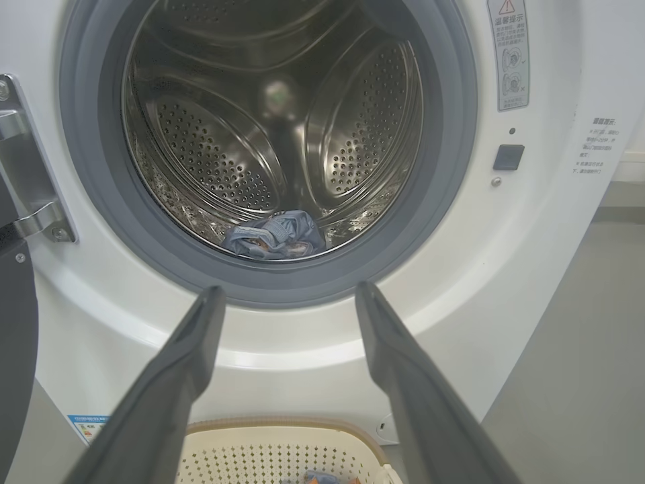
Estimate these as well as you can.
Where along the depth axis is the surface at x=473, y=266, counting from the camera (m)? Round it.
0.34
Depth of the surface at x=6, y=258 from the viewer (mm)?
218
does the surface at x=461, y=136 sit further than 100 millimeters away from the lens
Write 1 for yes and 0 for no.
1
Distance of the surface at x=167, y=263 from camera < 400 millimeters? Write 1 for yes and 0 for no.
1
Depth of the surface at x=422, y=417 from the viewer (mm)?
65
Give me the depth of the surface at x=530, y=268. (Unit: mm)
334
